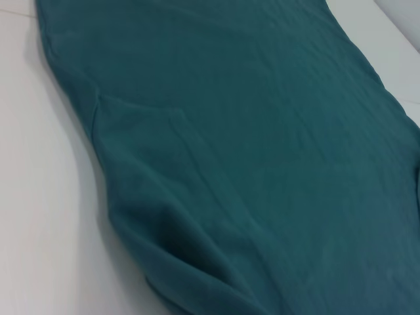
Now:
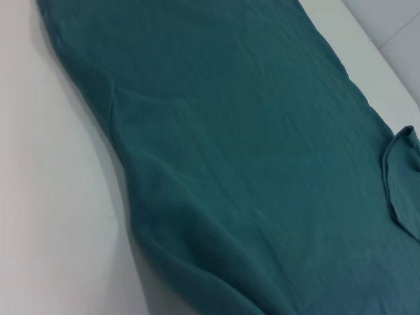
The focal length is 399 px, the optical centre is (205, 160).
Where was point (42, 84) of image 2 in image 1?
[67, 140]
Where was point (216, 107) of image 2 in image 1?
[245, 140]
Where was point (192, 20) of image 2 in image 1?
[217, 49]
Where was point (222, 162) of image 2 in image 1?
[253, 201]
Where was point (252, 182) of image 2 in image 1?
[286, 219]
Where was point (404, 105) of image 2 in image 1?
out of view
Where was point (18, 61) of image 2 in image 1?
[43, 118]
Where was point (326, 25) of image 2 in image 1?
[359, 32]
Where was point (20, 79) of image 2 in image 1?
[46, 137]
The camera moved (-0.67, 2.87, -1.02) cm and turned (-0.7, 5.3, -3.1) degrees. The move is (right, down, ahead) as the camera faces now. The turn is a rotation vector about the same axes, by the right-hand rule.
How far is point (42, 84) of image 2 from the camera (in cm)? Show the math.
Match in image 1: (67, 140)
Lens distortion: small
Without the rotation = (67, 140) rotated by (0.7, -5.3, 3.1) degrees = (26, 126)
Shift in y = 126 − 84 = 42 px
Pixels from centre = 126 − 160 = -34 px
Depth = (focal length × move down − pixels from centre × move ahead) / shift = (399 × 2.87 − (-34) × (-1.02)) / 42 = (1145.13 − 34.68) / 42 = 1110.45 / 42 = 26.4 cm
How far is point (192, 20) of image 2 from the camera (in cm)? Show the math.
Match in image 1: (217, 49)
Lens distortion: small
Without the rotation = (217, 49) rotated by (0.7, -5.3, 3.1) degrees = (186, 43)
Shift in y = 43 − 20 = 23 px
Pixels from centre = 43 − 160 = -117 px
Depth = (focal length × move down − pixels from centre × move ahead) / shift = (399 × 2.87 − (-117) × (-1.02)) / 23 = (1145.13 − 119.34) / 23 = 1025.79 / 23 = 44.6 cm
